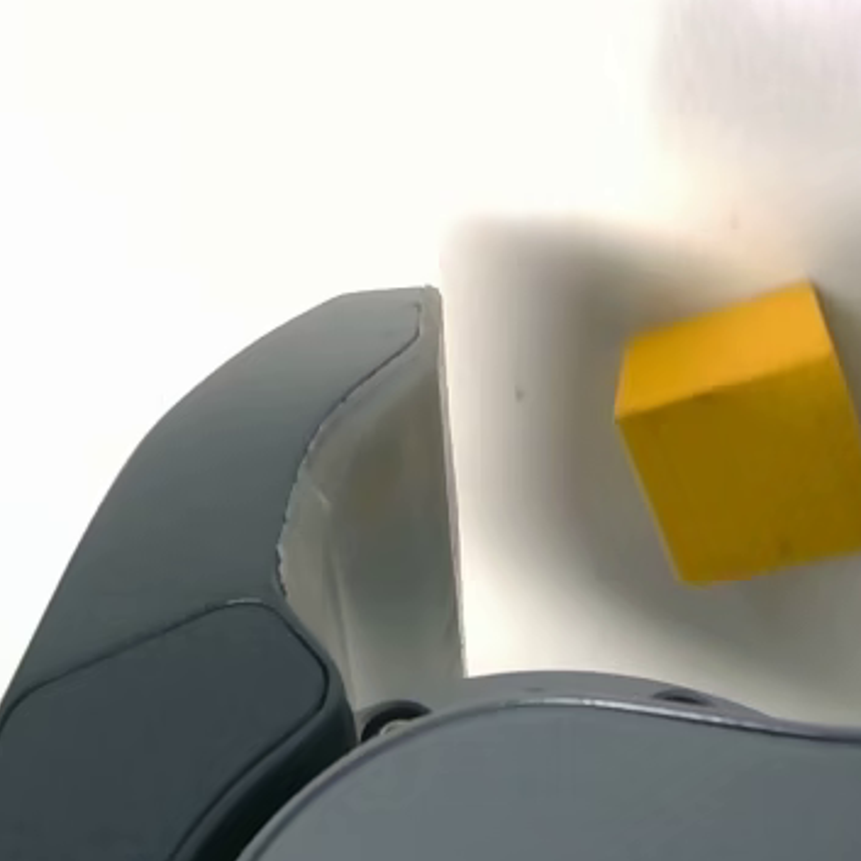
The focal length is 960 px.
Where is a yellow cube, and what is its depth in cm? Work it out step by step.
Position in the image: (747, 432)
Endpoints: (705, 316), (784, 567)
Size in the image = sqrt((784 - 705)**2 + (567 - 316)**2) = 263 px
Real size ~ 5.3 cm
Depth = focal length * real size / size in the image = 960 * 5.3 / 263 = 19.3 cm
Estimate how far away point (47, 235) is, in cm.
23.5
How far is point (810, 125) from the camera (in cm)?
18.5
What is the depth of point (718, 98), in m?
0.187
